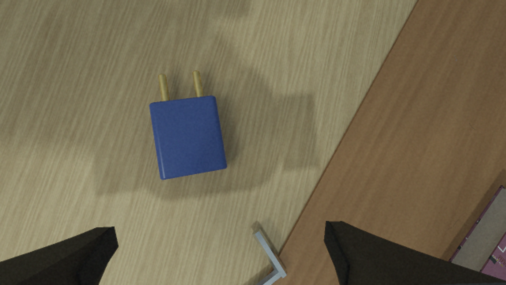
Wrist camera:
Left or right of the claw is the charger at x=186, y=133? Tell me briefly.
That's left.
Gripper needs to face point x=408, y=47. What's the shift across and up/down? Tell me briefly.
Correction is 0.127 meters to the right and 0.068 meters up.
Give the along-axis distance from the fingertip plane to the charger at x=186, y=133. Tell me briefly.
0.053 meters ahead.
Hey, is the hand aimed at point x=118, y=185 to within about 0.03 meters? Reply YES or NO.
NO
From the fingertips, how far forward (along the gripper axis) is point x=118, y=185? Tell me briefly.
Around 0.049 meters to go.
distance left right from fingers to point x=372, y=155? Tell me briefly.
Just about 0.094 meters to the right.
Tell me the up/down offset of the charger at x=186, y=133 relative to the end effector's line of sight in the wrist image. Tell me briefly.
Should be 0.023 meters up.
